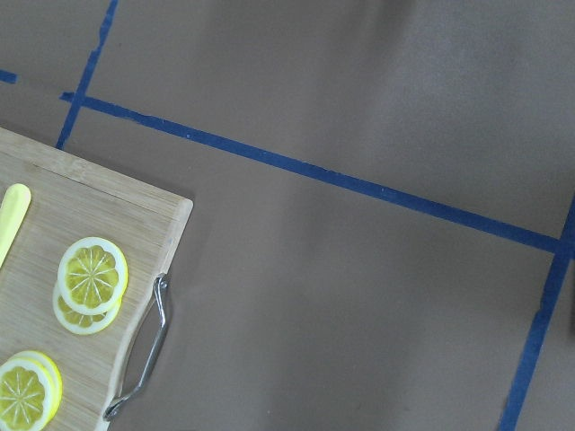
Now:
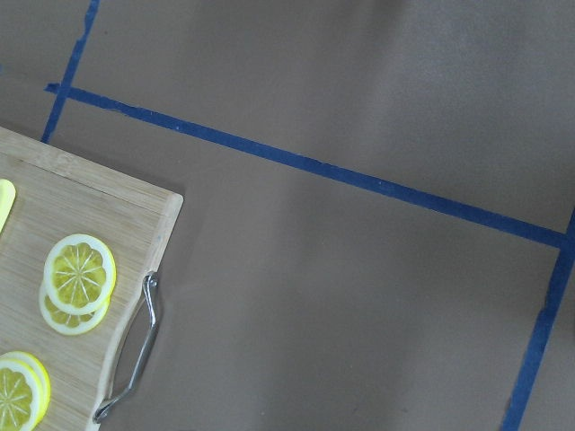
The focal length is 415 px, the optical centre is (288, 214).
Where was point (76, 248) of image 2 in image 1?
[90, 250]
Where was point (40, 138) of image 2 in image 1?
[55, 145]
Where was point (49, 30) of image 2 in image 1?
[65, 42]
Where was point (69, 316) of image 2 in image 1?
[82, 316]
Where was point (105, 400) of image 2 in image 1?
[115, 398]
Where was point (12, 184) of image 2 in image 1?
[27, 188]
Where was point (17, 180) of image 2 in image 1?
[32, 184]
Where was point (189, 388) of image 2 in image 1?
[197, 387]
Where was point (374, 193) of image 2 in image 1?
[377, 199]
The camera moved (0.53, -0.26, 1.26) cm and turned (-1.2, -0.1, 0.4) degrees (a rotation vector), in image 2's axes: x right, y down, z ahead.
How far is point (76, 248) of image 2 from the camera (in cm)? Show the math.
In image 1: (90, 250)
Lens distortion: small
Without the rotation = (90, 250) rotated by (1.2, 0.1, -0.4) degrees = (91, 243)
Shift in x = 91 − 76 = 15 px
Pixels from centre = 91 − 288 = -197 px
Depth = (focal length × move right − pixels from centre × move ahead) / shift = (415 × 0.53 − (-197) × 1.26) / 15 = (219.95 − (-248.22)) / 15 = 468.17 / 15 = 31.2 cm
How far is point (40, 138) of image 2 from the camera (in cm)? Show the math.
In image 1: (55, 145)
Lens distortion: small
Without the rotation = (55, 145) rotated by (1.2, 0.1, -0.4) degrees = (55, 138)
Shift in x = 55 − 40 = 15 px
Pixels from centre = 55 − 288 = -233 px
Depth = (focal length × move right − pixels from centre × move ahead) / shift = (415 × 0.53 − (-233) × 1.26) / 15 = (219.95 − (-293.58)) / 15 = 513.53 / 15 = 34.2 cm
